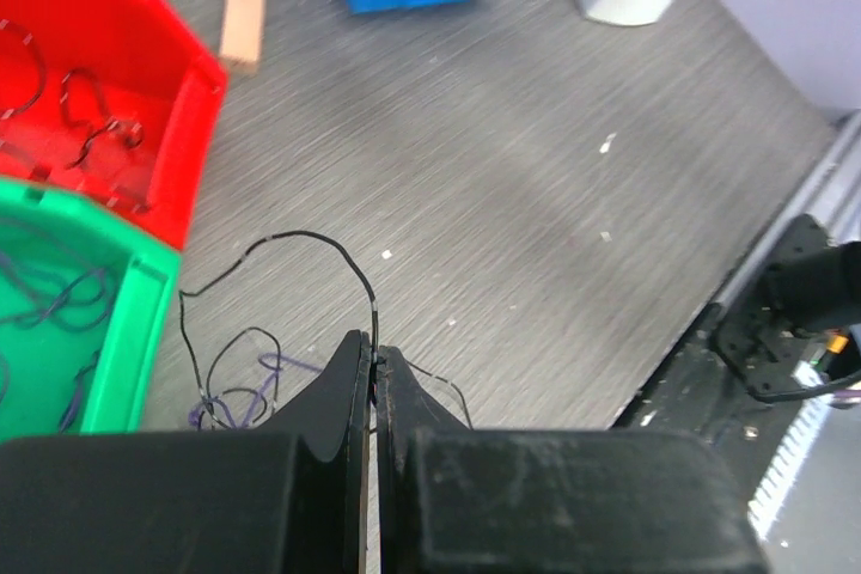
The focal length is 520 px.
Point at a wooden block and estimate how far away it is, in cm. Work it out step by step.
Location: (244, 30)
Edges: (223, 34), (261, 38)
Size in pixels = sqrt((261 - 223)^2 + (38 - 34)^2) = 38 px
True size: about 2.5 cm
Depth = focal length * true size / size in pixels = 520 * 2.5 / 38 = 34.2 cm
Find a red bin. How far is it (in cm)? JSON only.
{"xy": [61, 92], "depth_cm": 30.7}
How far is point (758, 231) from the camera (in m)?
0.469
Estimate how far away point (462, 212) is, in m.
0.374
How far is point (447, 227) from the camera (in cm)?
36.6
